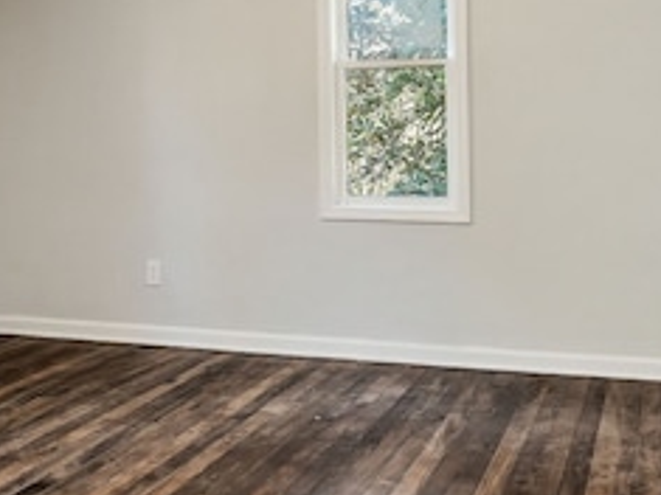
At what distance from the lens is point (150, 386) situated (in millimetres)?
4451

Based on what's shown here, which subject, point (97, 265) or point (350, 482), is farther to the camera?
point (97, 265)

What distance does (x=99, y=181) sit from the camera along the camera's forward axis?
209 inches

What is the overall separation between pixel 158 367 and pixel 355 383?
0.99m

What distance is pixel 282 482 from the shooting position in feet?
10.8

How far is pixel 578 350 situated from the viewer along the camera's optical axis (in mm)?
4613

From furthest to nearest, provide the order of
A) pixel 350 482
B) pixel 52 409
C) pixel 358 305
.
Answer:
pixel 358 305 > pixel 52 409 > pixel 350 482

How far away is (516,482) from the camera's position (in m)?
3.30

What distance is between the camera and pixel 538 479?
3.32 meters

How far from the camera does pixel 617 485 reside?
10.8ft

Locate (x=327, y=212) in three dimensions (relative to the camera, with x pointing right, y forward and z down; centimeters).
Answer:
(-2, 493, -19)

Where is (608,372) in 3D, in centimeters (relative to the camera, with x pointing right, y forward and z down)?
(124, 456, 54)

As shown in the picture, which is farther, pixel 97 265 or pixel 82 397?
pixel 97 265

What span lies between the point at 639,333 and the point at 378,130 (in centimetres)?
154

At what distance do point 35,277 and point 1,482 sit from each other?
236 cm

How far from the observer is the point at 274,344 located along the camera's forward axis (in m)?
5.08

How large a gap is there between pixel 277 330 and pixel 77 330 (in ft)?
3.85

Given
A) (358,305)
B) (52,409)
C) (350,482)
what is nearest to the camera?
(350,482)

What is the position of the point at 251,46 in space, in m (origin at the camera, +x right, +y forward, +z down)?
(-0.41, 4.96, -1.04)

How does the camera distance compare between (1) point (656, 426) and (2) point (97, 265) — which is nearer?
(1) point (656, 426)

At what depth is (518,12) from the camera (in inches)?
178

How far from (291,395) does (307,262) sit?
882 mm

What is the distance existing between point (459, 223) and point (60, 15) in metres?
2.48
